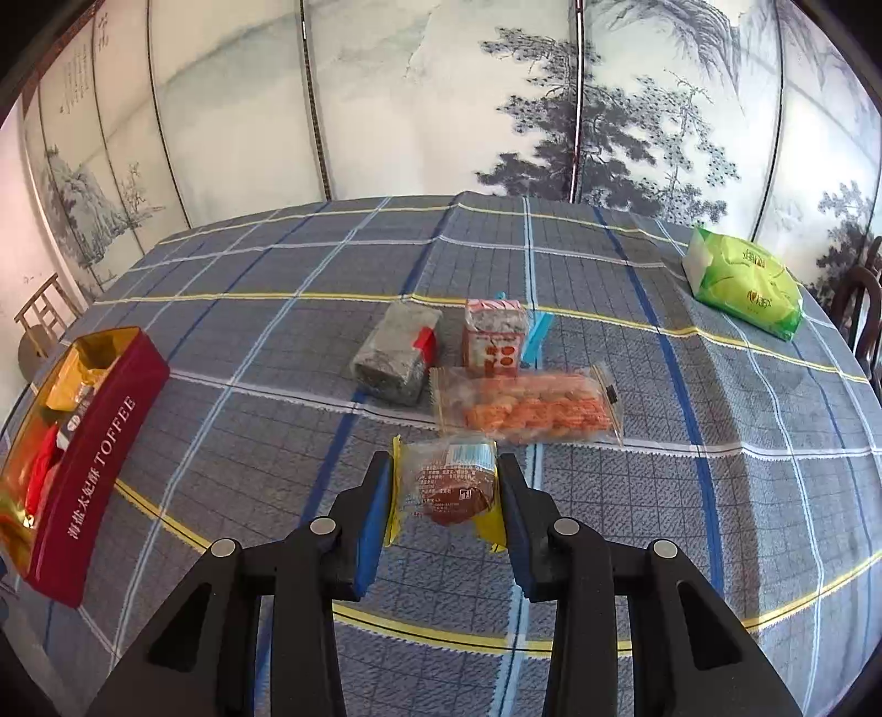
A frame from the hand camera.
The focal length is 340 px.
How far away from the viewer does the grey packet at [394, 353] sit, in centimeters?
Approx. 19.0 centimeters
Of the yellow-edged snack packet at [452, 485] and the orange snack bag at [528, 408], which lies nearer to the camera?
The yellow-edged snack packet
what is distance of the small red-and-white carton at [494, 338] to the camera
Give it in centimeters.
Approx. 17.4 centimeters
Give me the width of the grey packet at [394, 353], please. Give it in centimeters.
Approx. 4.2 centimeters
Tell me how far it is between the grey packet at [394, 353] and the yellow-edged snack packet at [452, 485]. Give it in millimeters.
Approx. 103 millimeters
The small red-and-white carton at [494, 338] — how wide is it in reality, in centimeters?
Approx. 3.3 centimeters
